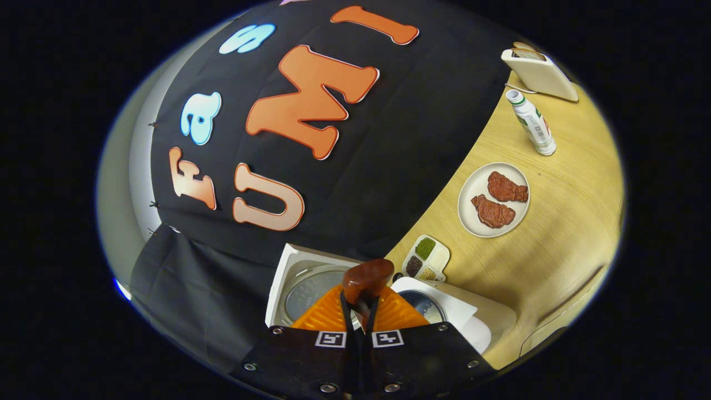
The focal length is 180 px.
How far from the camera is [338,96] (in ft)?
1.462

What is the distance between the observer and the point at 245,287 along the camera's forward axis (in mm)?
665

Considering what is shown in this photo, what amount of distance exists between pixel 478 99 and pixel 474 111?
0.070m

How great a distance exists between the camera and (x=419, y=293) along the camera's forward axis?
0.262 m

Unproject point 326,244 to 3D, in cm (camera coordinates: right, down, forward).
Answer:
(-14.7, 22.3, 81.9)

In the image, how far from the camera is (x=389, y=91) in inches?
17.31

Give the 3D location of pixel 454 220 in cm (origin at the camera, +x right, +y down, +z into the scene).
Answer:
(28.7, 5.7, 47.4)

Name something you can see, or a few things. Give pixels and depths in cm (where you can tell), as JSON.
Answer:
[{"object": "pot", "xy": [425, 305]}, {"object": "wooden table", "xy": [561, 233]}, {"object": "toaster", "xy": [539, 69]}, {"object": "spoon", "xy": [366, 276], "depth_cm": 10.5}, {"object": "plate", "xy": [466, 214], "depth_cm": 41.8}, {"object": "lid", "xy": [304, 284], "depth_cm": 28.2}]

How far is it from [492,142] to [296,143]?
24.71 inches

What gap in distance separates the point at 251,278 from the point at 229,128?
31.42 inches

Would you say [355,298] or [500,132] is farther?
[500,132]

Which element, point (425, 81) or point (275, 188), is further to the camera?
point (275, 188)

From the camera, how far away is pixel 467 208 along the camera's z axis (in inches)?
16.78

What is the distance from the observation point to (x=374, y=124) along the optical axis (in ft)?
1.663

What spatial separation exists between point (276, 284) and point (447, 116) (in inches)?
27.92

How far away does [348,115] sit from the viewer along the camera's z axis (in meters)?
0.484

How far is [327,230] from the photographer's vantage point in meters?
0.759

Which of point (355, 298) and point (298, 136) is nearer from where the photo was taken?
point (355, 298)
